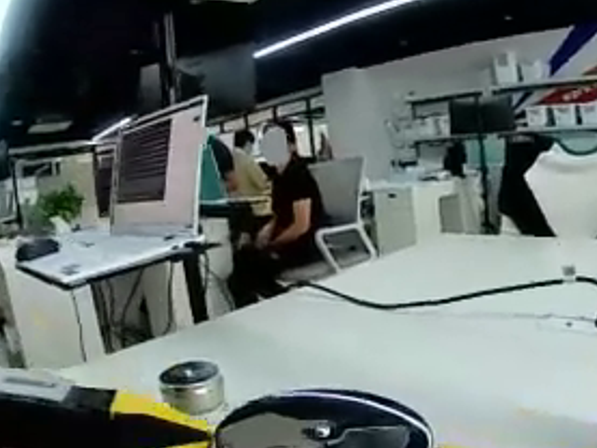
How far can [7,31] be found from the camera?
129.27 inches

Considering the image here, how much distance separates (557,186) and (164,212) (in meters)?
0.987

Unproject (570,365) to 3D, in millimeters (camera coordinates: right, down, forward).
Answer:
(274, 141, 384)

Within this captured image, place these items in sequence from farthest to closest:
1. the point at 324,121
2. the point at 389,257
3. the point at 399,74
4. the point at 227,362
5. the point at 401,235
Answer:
the point at 324,121 > the point at 399,74 > the point at 401,235 > the point at 389,257 > the point at 227,362

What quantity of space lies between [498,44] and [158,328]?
4.811 m

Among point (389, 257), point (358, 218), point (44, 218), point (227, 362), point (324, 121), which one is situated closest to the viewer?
point (227, 362)

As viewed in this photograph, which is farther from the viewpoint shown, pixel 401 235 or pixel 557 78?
pixel 557 78

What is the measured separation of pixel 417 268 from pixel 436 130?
4.767 metres

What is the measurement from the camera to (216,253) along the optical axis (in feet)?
7.421

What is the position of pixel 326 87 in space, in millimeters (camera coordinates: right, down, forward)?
(376, -1916, 6136)

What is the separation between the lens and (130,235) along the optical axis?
882 millimetres

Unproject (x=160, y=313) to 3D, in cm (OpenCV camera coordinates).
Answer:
(-75.3, 47.9, 235.5)

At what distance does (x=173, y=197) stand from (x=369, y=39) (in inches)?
210.05

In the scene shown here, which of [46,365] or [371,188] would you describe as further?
[371,188]

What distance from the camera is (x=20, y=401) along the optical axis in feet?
0.497

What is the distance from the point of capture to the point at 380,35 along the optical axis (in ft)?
17.563

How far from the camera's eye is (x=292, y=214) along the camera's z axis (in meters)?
2.241

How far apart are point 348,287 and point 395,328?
23.7cm

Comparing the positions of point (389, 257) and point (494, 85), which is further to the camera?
point (494, 85)

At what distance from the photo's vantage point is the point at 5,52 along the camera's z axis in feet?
12.045

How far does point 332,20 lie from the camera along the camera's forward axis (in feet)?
14.163

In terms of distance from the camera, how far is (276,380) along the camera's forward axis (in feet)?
1.507

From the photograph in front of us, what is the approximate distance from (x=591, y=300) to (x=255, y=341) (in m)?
0.482
